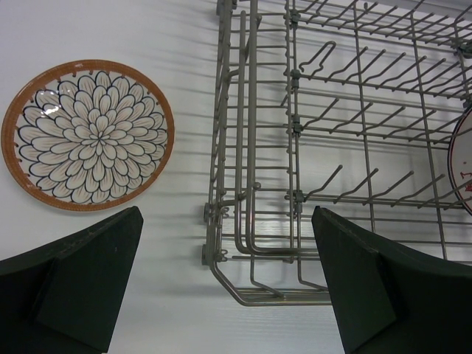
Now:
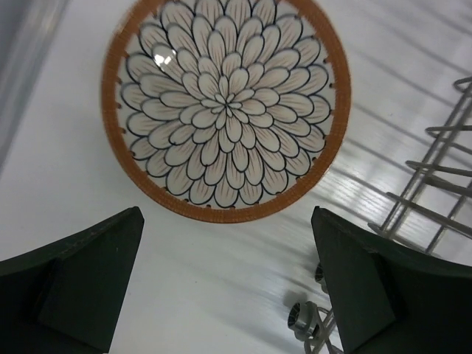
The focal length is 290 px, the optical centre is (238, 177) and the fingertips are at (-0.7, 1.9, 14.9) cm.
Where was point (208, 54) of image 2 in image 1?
[76, 114]
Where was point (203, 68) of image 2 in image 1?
[76, 124]
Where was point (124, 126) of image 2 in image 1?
[27, 172]
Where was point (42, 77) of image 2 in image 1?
out of view
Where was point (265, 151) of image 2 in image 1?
[136, 157]
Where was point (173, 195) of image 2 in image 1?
[79, 203]
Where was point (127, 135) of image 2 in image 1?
[31, 177]
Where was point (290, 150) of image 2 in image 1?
[151, 149]
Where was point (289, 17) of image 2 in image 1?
[118, 78]
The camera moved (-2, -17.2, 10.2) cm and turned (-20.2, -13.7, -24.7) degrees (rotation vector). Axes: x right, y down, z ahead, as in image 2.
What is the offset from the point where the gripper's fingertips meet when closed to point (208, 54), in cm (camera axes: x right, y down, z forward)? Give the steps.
In image 1: (76, 114)
Lens distortion: small
Corrected for the turn = (76, 114) rotated by (20.2, 13.7, 24.7) degrees = (201, -50)
Disparity in y = -50 − 54 = -104 px
Pixels from centre = -50 − 177 = -227 px
Depth = (focal length × move down − pixels from centre × move ahead) ÷ disparity = (290 × (-17.2) − (-227) × 10.2) ÷ (-104) = (-4988 − (-2315.4)) ÷ (-104) = -2672.6 ÷ (-104) = 25.7 cm
Right of the camera = (x − centre x) × depth ÷ focal length = (208 − 238) × 25.7 ÷ 290 = -2.7 cm
Down from the camera = (y − centre y) × depth ÷ focal length = (54 − 177) × 25.7 ÷ 290 = -10.9 cm
Offset = (right, down, depth) − fingertips = (-2.7, -10.9, 25.7) − (-0.7, 1.9, 14.9) = (-2.0, -12.8, 10.8) cm
Between the fingers? no
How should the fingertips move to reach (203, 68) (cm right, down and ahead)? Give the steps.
In image 1: (76, 124)
Lens distortion: small
Corrected for the turn = (76, 124) rotated by (20.2, 13.7, 24.7) degrees = (198, -38)
Disparity in y = -38 − 68 = -106 px
Pixels from centre = -38 − 177 = -215 px
Depth = (focal length × move down − pixels from centre × move ahead) ÷ disparity = (290 × (-17.2) − (-215) × 10.2) ÷ (-106) = (-4988 − (-2193)) ÷ (-106) = -2795 ÷ (-106) = 26.4 cm
Right of the camera = (x − centre x) × depth ÷ focal length = (203 − 238) × 26.4 ÷ 290 = -3.2 cm
Down from the camera = (y − centre y) × depth ÷ focal length = (68 − 177) × 26.4 ÷ 290 = -9.9 cm
Offset = (right, down, depth) − fingertips = (-3.2, -9.9, 26.4) − (-0.7, 1.9, 14.9) = (-2.5, -11.8, 11.5) cm
Between the fingers? no
